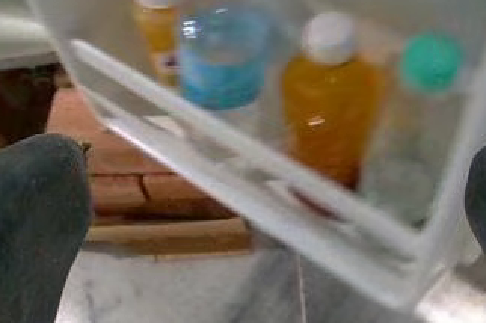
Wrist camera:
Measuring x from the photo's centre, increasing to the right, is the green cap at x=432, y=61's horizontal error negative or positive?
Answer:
Positive
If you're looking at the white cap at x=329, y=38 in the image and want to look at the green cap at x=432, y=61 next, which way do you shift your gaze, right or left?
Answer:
Right
